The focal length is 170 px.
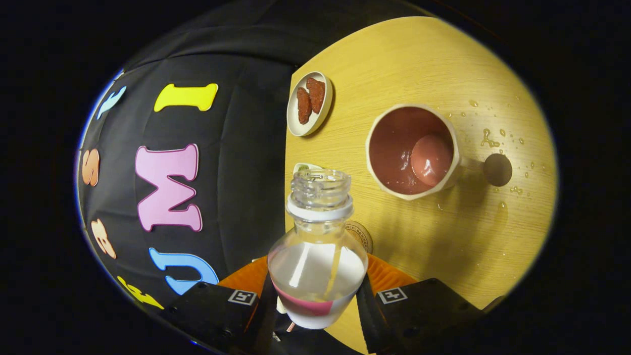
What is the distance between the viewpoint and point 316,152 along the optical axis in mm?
415

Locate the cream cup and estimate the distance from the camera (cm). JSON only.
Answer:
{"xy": [413, 151], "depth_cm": 18.7}

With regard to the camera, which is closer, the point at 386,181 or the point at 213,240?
the point at 386,181

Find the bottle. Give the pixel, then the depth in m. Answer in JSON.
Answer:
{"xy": [317, 260], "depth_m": 0.079}

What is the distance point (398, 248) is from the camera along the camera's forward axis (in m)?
0.211

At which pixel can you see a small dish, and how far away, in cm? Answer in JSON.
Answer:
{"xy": [309, 103], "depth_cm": 40.2}

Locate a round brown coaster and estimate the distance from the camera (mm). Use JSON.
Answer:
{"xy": [362, 235], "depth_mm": 263}

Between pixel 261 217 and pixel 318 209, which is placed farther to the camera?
pixel 261 217

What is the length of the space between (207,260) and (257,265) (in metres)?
0.619

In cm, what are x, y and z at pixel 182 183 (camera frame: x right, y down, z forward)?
(-48.8, 1.4, 46.0)

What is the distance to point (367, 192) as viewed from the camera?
276mm

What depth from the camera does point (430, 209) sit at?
0.572 ft

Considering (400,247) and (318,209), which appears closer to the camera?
(318,209)

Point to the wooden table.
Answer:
[421, 63]

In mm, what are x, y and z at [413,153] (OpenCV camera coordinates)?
(126, -37, 187)

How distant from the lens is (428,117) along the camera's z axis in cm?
11.0

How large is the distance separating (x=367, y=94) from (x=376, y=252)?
32.9 cm

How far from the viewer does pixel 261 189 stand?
61.8 centimetres

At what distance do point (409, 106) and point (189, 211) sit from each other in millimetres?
680

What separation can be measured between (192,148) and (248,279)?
2.010 feet

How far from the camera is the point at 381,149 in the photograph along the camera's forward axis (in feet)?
0.498

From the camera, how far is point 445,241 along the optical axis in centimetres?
14.7
